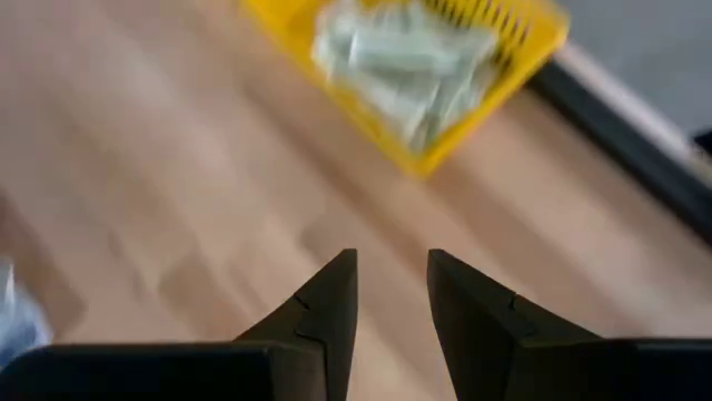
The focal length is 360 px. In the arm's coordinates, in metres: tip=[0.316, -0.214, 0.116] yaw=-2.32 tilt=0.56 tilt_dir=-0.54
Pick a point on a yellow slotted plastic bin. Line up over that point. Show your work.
Yellow slotted plastic bin: pixel (446, 67)
Spot straight below the gripper: (404, 267)
Gap right in the image ≈ 0.027 m
Gap up in the image ≈ 0.114 m
Image right, in the arm's axes = (cos(yaw), sin(yaw)) = (cos(-2.32), sin(-2.32)) = (-0.681, -0.732)
Image up, in the arm's axes = (-sin(yaw), cos(yaw)) = (0.732, -0.681)
Move = gap right · image right + gap up · image up = 0.027 · (-0.681, -0.732) + 0.114 · (0.732, -0.681) = (0.065, -0.097) m
Target = tip + move = (0.316, -0.214) + (0.065, -0.097) = (0.381, -0.311) m
Distance to move = √(0.065² + (-0.097)²) = 0.117 m
Already lined up (within 0.02 m)? 0.117 ≥ 0.02, so no
